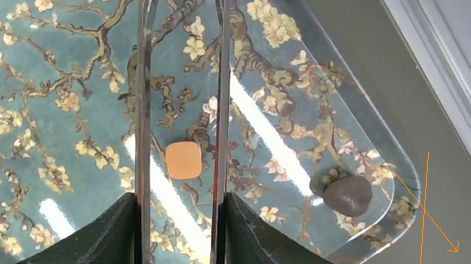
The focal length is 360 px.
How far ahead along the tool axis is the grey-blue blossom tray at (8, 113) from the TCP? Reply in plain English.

Still 115 mm.

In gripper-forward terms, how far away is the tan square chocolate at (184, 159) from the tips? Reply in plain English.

The tan square chocolate at (184, 159): 81 mm.

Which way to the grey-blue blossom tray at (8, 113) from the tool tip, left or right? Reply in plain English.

Going by the photo, left.

